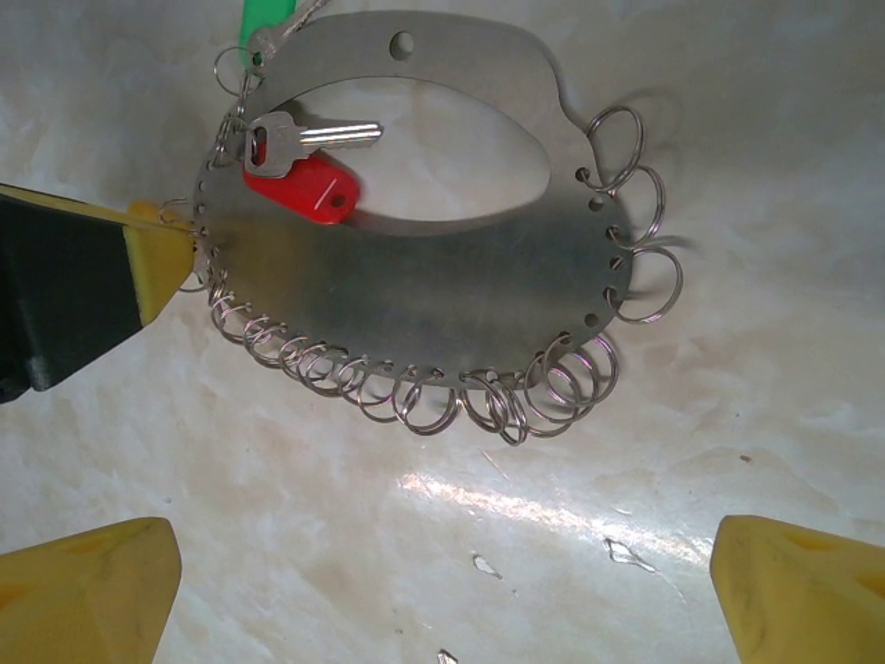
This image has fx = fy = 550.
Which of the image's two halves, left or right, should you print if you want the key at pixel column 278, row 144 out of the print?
right

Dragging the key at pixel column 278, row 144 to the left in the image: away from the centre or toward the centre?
away from the centre

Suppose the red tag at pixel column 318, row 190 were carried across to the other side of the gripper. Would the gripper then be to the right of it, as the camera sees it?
no

